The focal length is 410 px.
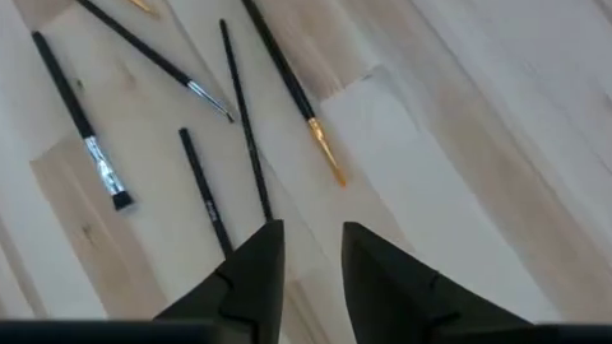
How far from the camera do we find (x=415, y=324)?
6.4 centimetres

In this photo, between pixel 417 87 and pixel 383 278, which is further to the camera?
pixel 417 87

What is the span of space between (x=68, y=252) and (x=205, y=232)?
3.59 inches

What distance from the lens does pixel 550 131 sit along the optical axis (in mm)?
234

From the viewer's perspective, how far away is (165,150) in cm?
25.0

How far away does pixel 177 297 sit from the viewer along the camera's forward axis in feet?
0.798

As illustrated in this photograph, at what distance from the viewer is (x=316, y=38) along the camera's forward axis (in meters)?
0.248

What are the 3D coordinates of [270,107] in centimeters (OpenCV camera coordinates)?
(-2.1, -3.8, 24.7)

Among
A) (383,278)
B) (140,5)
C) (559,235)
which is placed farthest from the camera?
(140,5)

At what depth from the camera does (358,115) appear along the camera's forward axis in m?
0.243

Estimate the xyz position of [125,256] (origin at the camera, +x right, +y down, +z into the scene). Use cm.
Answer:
(-11.1, 5.2, 24.7)

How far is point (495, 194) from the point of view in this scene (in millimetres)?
234

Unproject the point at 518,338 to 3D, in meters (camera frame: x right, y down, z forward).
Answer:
(0.021, 0.016, 0.043)

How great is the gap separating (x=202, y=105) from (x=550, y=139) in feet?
0.650

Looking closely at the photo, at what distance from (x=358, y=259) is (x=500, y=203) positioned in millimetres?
172

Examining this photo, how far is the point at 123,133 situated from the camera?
0.253 m

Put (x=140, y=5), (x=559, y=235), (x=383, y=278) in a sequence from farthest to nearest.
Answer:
(x=140, y=5)
(x=559, y=235)
(x=383, y=278)

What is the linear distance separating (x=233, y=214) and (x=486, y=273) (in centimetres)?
14.4

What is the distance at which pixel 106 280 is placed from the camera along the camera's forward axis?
24.7 cm

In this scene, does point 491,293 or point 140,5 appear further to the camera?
point 140,5

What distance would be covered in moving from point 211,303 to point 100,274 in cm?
22.1

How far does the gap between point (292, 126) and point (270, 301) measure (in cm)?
17.8

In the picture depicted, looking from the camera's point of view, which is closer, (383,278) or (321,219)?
(383,278)
